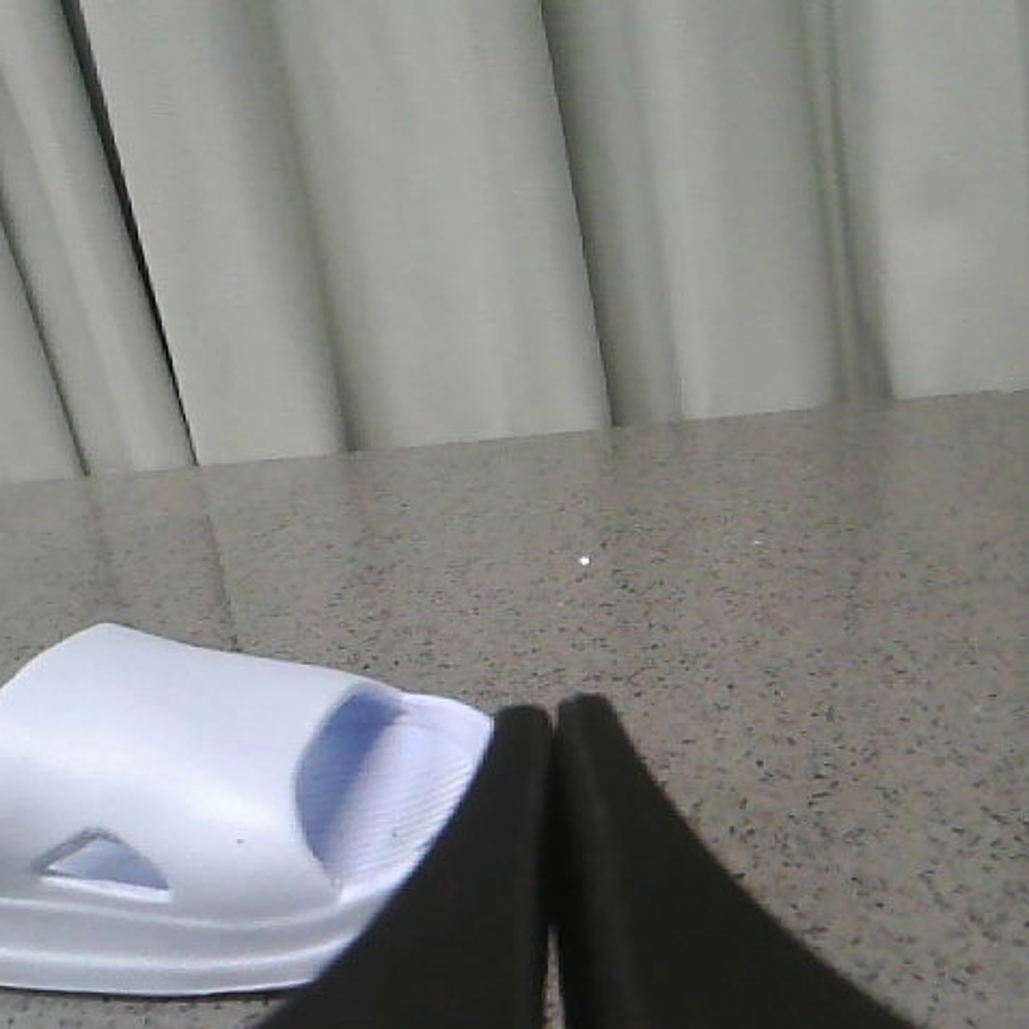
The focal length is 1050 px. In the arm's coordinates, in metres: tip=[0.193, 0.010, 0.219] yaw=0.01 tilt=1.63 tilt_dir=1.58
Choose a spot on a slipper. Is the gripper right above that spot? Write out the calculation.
Slipper: pixel (162, 816)
Where the gripper would land: below the image
Gap right in the image ≈ -0.097 m
Gap up in the image ≈ 0.102 m
Image right, in the arm's axes = (cos(yaw), sin(yaw)) = (cos(0.01), sin(0.01)) = (1.000, 0.010)
Image up, in the arm's axes = (-sin(yaw), cos(yaw)) = (-0.010, 1.000)
Move = gap right * image right + gap up * image up = -0.097 * (1.000, 0.010) + 0.102 * (-0.010, 1.000) = (-0.098, 0.101) m
Goal = tip + move = (0.193, 0.010) + (-0.098, 0.101) = (0.095, 0.111) m
Distance to move = sqrt((-0.098)^2 + 0.101^2) = 0.141 m
Lined up (within 0.02 m)? 0.141 >= 0.02, so no
